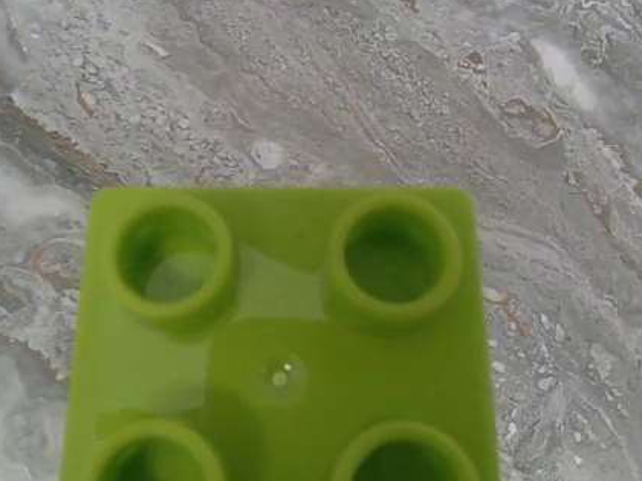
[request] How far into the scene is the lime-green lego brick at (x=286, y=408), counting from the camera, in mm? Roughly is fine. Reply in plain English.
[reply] Roughly 46 mm.
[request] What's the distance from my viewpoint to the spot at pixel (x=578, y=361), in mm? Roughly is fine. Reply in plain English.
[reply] Somewhere near 196 mm.
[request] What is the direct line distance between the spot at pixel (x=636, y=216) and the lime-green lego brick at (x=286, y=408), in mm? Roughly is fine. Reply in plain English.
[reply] approx 203 mm
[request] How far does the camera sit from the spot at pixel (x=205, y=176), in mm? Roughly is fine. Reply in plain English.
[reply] Depth: 192 mm.
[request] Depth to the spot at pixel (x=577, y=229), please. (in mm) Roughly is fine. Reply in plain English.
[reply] Around 210 mm.
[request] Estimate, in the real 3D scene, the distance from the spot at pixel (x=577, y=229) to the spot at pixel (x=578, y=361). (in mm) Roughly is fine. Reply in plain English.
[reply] 44 mm or so.
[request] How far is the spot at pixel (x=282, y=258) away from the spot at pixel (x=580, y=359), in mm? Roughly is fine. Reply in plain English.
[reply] 173 mm or so.
